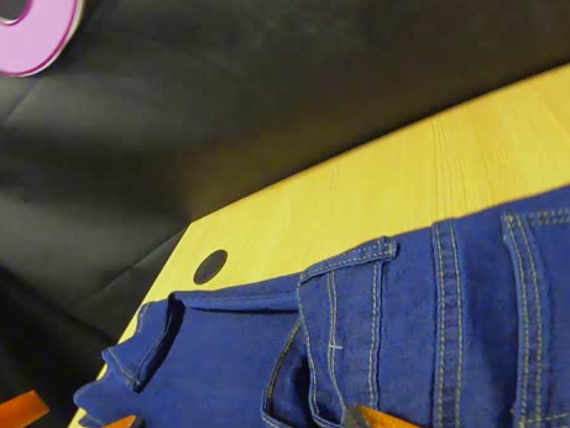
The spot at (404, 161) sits 13.0 inches from the camera.
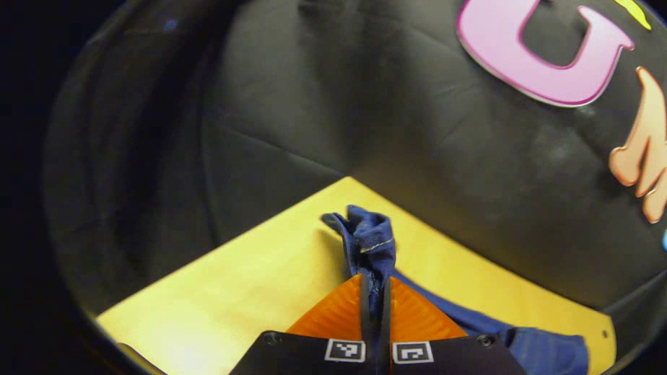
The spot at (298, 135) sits 20.6 inches from the camera.
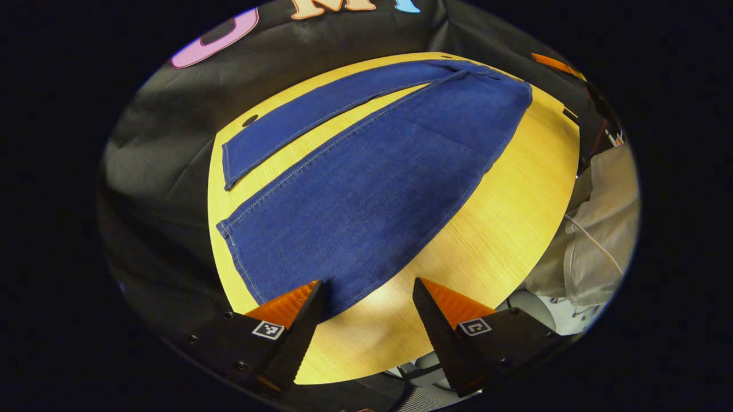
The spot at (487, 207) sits 6.3 inches from the camera.
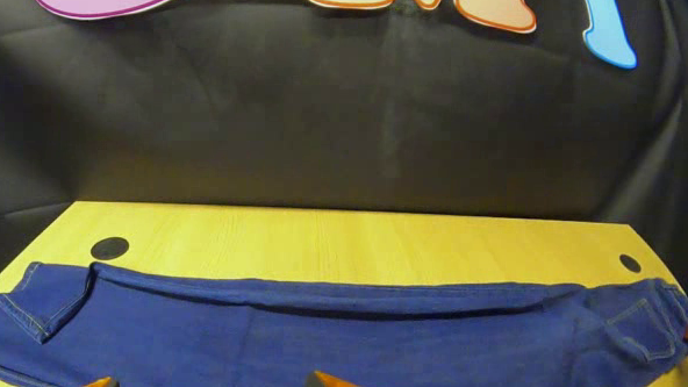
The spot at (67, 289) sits 12.3 inches from the camera.
